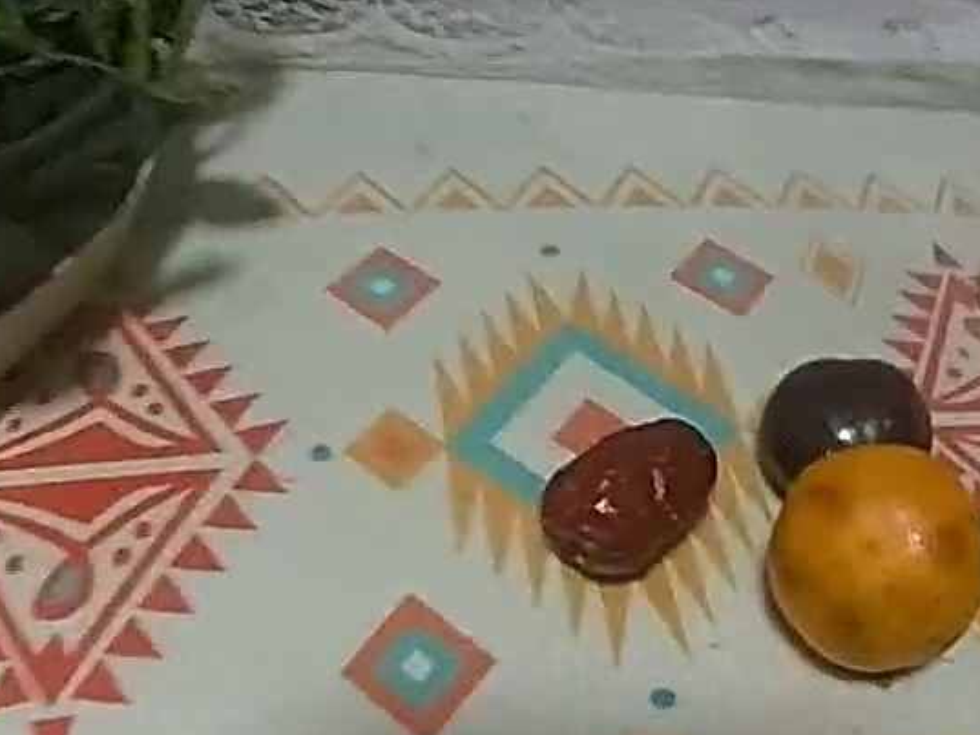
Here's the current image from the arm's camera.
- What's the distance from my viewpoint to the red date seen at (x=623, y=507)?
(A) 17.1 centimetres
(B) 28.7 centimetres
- A
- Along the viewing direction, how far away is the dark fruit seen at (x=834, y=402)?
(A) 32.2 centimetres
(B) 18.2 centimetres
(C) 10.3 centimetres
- B
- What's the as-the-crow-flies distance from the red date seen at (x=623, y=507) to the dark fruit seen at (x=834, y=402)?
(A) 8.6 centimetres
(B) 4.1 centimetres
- B
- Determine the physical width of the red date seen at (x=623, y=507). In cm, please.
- 2.0 centimetres.
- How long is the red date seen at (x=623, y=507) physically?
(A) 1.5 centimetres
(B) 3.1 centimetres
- B
